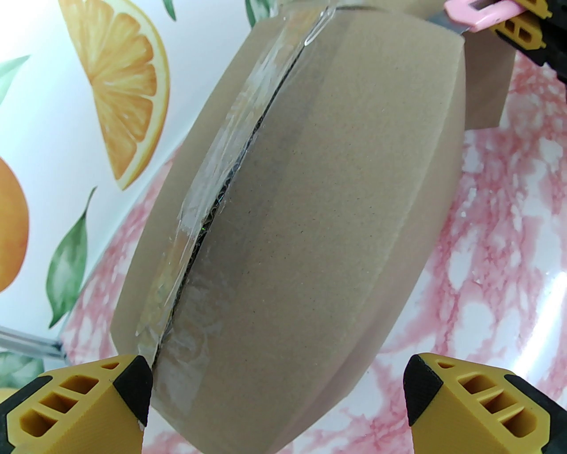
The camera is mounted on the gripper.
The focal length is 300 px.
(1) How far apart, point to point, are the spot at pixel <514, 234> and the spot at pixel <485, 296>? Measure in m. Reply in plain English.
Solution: Between the spot at pixel <514, 234> and the spot at pixel <485, 296>, the distance is 0.074 m.
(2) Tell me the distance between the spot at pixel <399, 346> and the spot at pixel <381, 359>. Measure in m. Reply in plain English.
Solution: The spot at pixel <399, 346> and the spot at pixel <381, 359> sit about 0.021 m from each other.
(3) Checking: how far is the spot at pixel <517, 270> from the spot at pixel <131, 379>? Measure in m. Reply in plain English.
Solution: The distance from the spot at pixel <517, 270> to the spot at pixel <131, 379> is 0.317 m.
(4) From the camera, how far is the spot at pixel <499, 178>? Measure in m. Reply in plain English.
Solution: The spot at pixel <499, 178> is at a depth of 0.252 m.
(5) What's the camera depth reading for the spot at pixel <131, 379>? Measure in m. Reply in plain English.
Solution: From where the picture was taken, the spot at pixel <131, 379> is about 0.078 m away.
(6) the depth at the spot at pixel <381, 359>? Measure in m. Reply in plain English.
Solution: The spot at pixel <381, 359> appears at a camera distance of 0.244 m.
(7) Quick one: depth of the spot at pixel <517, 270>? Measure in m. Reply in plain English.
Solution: In this image, the depth of the spot at pixel <517, 270> is roughly 0.215 m.
